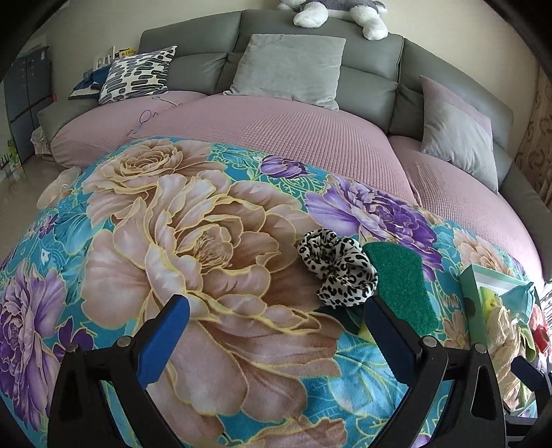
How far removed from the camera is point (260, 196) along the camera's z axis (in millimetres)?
253

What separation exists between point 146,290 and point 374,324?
0.176 m

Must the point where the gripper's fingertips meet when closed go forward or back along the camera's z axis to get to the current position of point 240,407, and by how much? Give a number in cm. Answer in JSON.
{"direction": "back", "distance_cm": 1.8}

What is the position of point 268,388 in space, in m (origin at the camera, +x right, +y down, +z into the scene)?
(-0.005, 0.108, 0.123)

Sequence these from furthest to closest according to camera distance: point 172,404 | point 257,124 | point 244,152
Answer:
point 257,124 > point 244,152 > point 172,404

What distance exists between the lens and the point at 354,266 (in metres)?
0.154

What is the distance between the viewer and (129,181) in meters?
0.240

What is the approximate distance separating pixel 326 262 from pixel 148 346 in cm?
15.4

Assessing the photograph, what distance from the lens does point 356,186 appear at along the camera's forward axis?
30.3cm

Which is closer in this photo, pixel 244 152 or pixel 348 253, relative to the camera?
pixel 348 253

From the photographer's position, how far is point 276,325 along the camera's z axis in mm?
155

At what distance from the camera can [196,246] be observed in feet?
0.635

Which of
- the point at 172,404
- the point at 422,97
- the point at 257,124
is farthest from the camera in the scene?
the point at 422,97

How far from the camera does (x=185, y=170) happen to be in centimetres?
27.0

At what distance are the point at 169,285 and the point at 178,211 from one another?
0.295 ft

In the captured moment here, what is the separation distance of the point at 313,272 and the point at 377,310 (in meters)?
0.087

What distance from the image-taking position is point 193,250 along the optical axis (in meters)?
0.190

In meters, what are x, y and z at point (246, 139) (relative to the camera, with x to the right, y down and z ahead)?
(-0.054, -0.185, 0.369)

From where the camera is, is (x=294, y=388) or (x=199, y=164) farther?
(x=199, y=164)

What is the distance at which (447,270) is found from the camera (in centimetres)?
21.0

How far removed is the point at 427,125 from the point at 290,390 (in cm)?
82.0

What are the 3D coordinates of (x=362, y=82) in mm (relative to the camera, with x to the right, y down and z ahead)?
(347, -617, 624)

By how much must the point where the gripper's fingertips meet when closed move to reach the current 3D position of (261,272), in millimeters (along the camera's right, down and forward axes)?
(-12, -4, 54)

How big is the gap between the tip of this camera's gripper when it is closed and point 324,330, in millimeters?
62

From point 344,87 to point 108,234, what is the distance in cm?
85.9

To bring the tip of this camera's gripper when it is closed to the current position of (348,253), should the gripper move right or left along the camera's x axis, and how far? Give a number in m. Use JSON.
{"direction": "right", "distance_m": 0.059}

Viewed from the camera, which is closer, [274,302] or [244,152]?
[274,302]
